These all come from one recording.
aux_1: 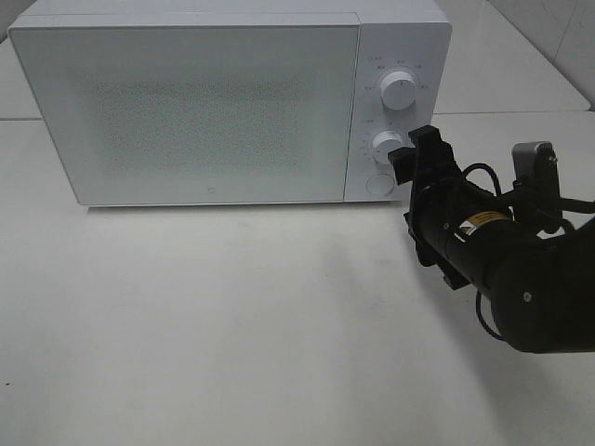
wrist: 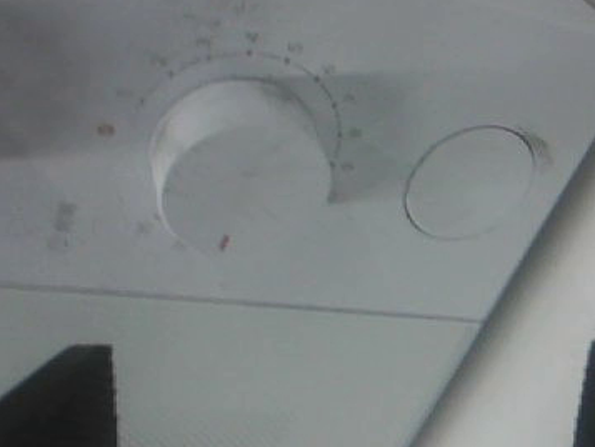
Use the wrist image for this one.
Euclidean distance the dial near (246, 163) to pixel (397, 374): 107 millimeters.
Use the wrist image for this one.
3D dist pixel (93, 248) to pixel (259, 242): 39 millimeters.
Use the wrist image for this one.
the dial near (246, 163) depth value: 168 millimeters.
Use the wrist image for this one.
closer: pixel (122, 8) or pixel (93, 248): Pixel (122, 8).
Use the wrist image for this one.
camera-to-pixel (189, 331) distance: 217 millimeters.
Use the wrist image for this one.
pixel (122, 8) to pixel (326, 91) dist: 46 millimeters.
